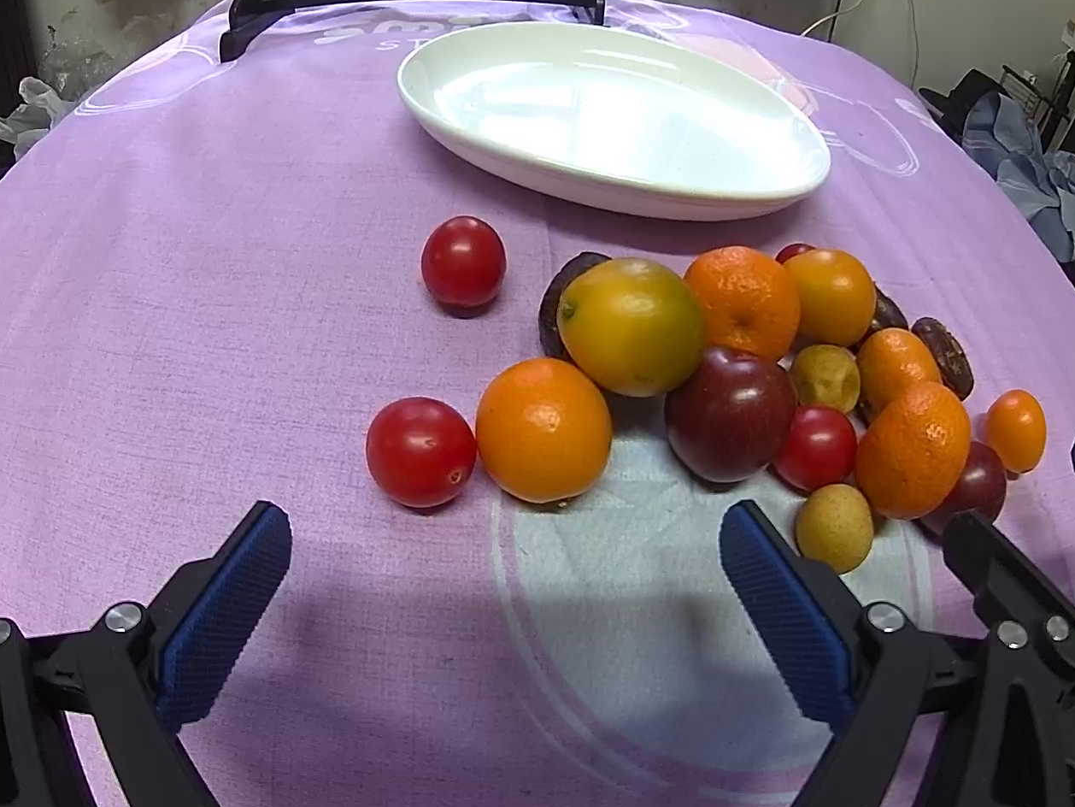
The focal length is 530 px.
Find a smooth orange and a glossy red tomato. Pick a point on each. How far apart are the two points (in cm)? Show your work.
Smooth orange: at (543, 425), depth ≈ 13.1 cm
Glossy red tomato: at (419, 444), depth ≈ 13.1 cm
Offset in the image plane ≈ 3.2 cm
Depth offset = 13.1 − 13.1 = 0.0 cm
Distance = √(offset in the image plane² + depth offset²) = √(3.2² + 0.0²) = 3.2 cm
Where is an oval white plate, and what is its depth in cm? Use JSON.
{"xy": [619, 120], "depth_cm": 29.4}
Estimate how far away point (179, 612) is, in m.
0.066
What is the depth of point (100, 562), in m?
0.120
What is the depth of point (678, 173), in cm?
25.9
